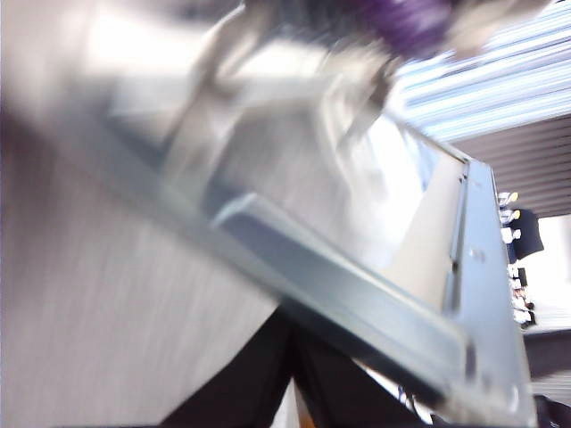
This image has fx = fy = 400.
What's the camera's distance to the point at (468, 397)? [inches] Number only. -> 3.8
Estimate the extra distance from the camera to the point at (172, 384) compared with the point at (304, 400). [inches] Number only. -> 4.5
Figure out whether the point at (397, 340) or the point at (222, 233) is nearer the camera. -> point at (397, 340)
If you stretched a string from the point at (172, 384) straight to the point at (440, 360), how long would it be? [inches] Number only. -> 6.2
How far apart are the point at (222, 233) and the point at (397, 340) in real space, point to point? [inches] Number only. -> 2.4
How far away from the viewer does the point at (440, 360) sit? [inches] Number only. -> 4.1
Depth estimate for the point at (281, 346), please. [inches] Number only. -> 3.8
